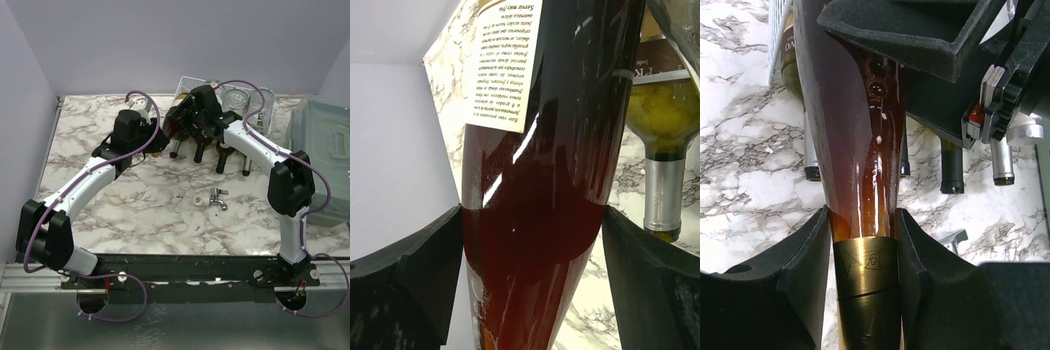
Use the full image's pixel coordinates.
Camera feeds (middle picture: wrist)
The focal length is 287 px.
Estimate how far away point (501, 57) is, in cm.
10.4
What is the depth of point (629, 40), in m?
0.106
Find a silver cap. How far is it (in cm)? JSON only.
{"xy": [663, 189], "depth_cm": 21.5}
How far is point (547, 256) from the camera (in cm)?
11.8
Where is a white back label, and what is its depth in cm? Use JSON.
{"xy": [505, 66], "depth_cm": 10.3}
